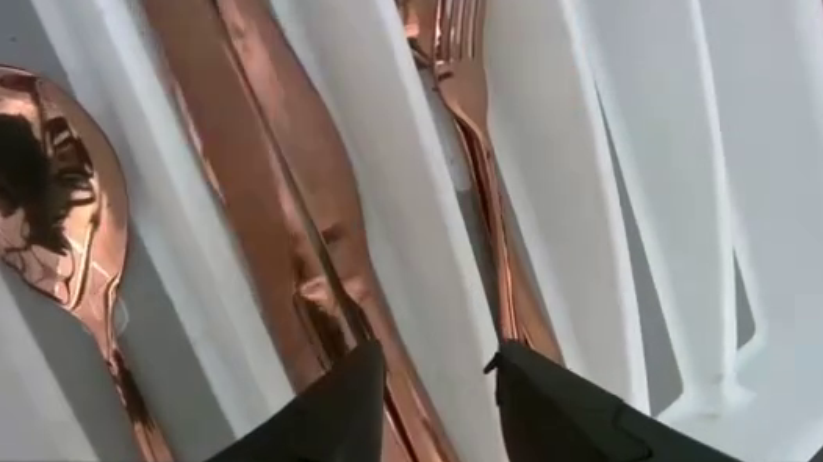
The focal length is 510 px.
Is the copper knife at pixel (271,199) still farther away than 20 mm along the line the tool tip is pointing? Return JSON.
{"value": true}

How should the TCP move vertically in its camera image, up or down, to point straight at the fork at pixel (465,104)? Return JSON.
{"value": "up"}

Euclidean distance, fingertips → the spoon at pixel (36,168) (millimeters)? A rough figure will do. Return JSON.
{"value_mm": 98}

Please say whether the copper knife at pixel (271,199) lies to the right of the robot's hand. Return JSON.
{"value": false}

